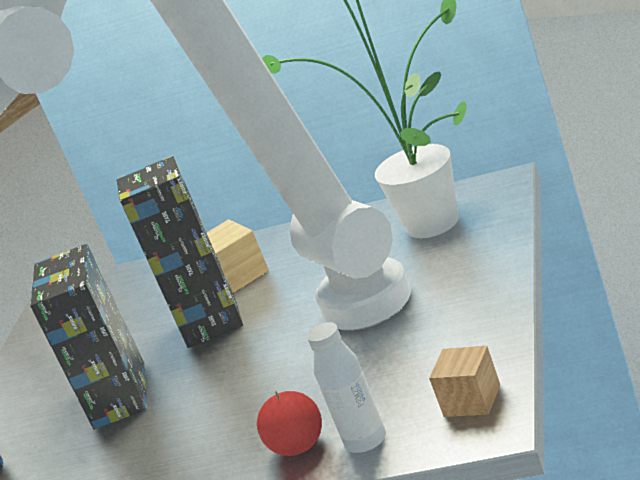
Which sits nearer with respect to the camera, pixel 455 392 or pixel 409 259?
pixel 455 392

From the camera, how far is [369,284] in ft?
5.085

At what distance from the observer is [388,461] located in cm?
132.6

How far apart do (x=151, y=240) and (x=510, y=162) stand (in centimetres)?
68.3

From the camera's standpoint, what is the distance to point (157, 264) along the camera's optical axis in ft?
5.244

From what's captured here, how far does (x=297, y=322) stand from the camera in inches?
63.54

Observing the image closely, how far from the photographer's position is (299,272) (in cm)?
171.9

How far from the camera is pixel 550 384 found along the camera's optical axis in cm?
225.4

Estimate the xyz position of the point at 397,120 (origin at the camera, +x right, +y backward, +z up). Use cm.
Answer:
(9.1, -164.9, 14.0)

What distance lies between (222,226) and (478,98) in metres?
0.477

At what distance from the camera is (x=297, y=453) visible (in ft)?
4.498

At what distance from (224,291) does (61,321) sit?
21.1 centimetres

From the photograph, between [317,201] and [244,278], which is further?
[244,278]

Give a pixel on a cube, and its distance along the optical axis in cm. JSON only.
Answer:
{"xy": [237, 254], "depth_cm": 171.9}

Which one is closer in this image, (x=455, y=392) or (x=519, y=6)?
(x=455, y=392)

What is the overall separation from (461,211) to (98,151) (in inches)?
26.71

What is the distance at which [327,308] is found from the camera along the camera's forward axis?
1.554 meters

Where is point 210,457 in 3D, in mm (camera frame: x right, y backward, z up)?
(-112, -1434, -222)
